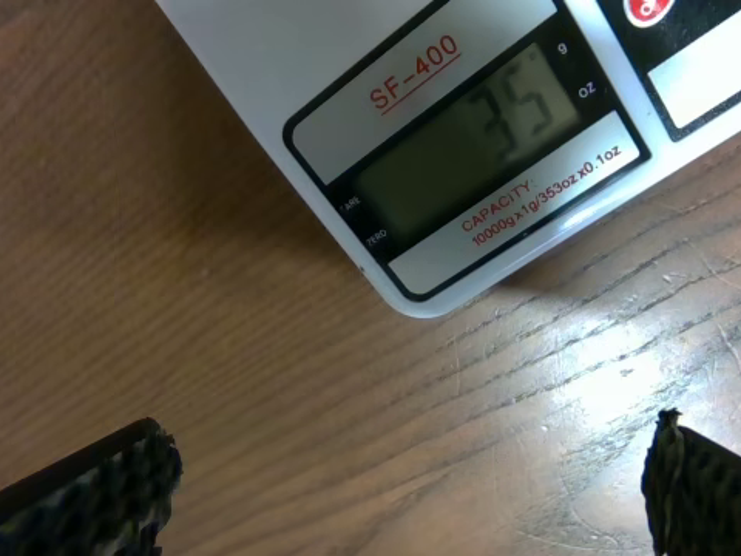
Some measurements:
- Am I, at my fingertips, closer than 4 cm to the display at pixel [514, 113]?
= No.
- Do we move right or left to line up with the scale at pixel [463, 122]?
= right
- how far do I still have to push forward to be even with the scale
(in cm)
= 4.8
